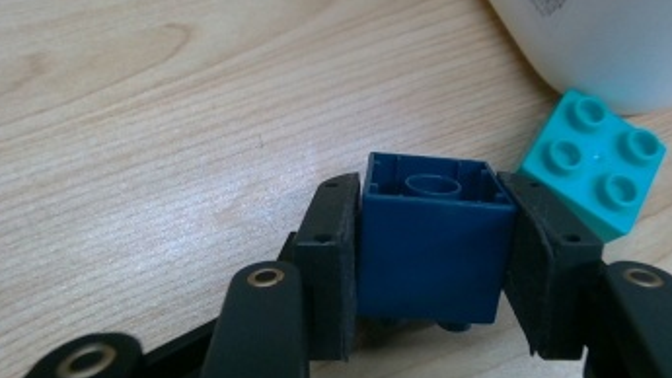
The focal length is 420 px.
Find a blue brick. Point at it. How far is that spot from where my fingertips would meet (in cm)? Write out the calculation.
Where the fingertips would meet: pixel (422, 213), depth ≈ 11.4 cm
Blue brick: pixel (593, 158), depth ≈ 11.2 cm
Ahead = object depth - fingertip depth = 11.2 - 11.4 = -0.2 cm
Right of the fingertips ≈ 4.5 cm
Down from the fingertips ≈ -1.5 cm
Straight-line distance = √(ahead² + right² + down²) = √((-0.2)² + 4.5² + (-1.5)²) = 4.7 cm
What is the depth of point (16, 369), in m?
0.096
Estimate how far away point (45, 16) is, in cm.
13.1
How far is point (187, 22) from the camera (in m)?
0.136
